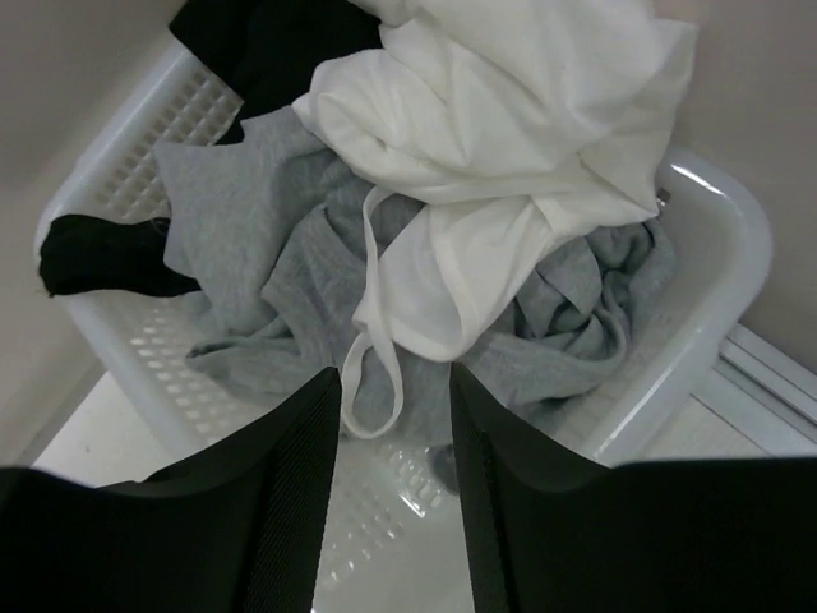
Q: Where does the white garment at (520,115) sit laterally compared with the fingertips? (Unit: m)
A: right by 0.042 m
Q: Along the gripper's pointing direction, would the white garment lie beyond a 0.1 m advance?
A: no
